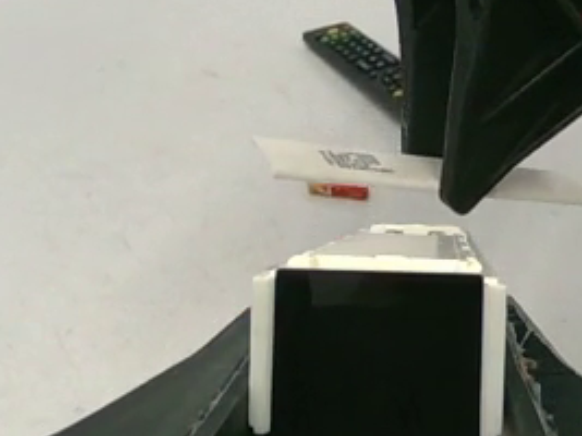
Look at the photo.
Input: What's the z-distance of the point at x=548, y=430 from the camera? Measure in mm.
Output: Around 83mm
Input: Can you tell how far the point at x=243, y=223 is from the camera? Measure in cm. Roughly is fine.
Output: Around 60cm
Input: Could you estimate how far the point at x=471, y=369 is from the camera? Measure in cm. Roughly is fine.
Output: Around 9cm
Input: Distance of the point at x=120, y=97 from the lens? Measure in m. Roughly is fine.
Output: Around 0.72m
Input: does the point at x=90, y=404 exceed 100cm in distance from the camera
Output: No
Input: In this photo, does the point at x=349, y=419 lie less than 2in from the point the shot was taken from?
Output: No
